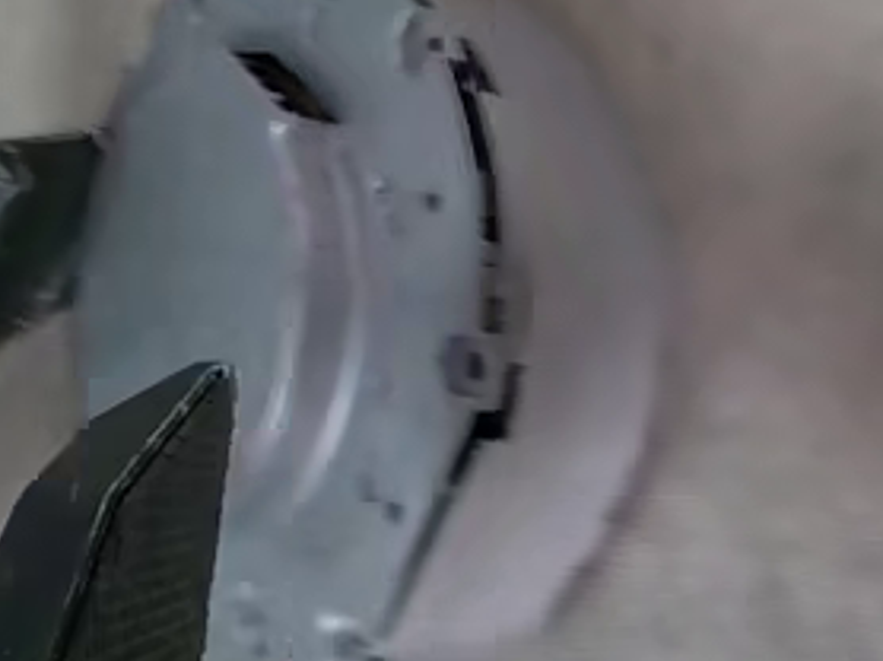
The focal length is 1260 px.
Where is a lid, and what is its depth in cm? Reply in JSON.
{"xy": [335, 293], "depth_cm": 12.4}
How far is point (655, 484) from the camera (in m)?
0.14
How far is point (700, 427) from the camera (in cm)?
13.4
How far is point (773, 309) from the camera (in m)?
0.13
